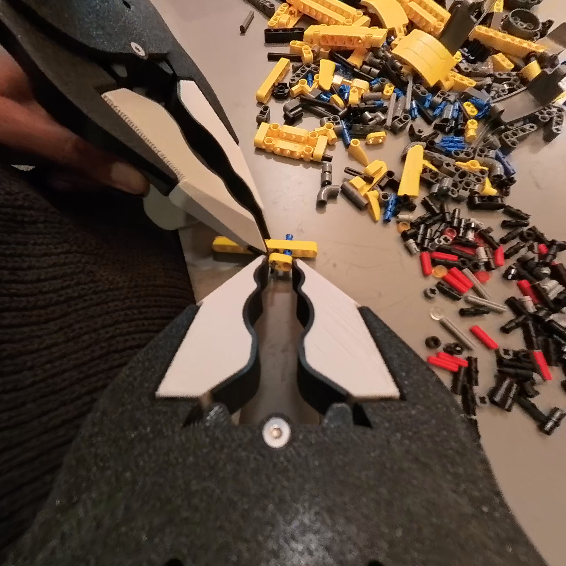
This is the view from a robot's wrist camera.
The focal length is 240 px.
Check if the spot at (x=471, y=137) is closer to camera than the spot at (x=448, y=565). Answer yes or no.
No.
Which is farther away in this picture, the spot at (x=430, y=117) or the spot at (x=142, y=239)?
The spot at (x=430, y=117).
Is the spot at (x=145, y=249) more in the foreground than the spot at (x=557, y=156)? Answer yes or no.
Yes.
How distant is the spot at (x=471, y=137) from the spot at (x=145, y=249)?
Approximately 10.3 inches.
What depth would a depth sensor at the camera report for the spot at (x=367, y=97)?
Approximately 8.0 inches.
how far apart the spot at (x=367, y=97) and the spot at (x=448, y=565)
Approximately 10.5 inches.
